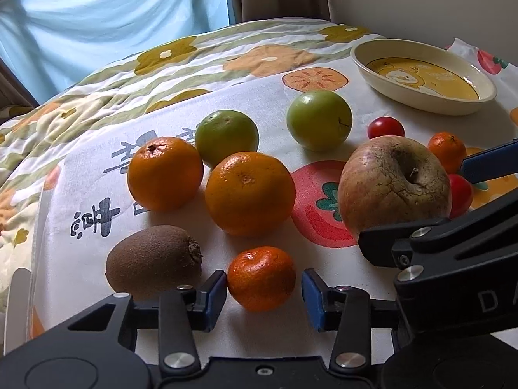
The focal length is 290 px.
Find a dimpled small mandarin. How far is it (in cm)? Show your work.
Location: (261, 278)
Endpoints: (256, 247), (268, 311)
Size in the image = √((268 − 256)² + (311 − 247)²) = 65 px
True size ≈ 3.5 cm
Distance from the camera = focal length × true size / size in the image = 290 × 3.5 / 65 = 15.6 cm
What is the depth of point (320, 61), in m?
0.794
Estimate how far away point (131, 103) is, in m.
0.785
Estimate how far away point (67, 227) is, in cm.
22.1
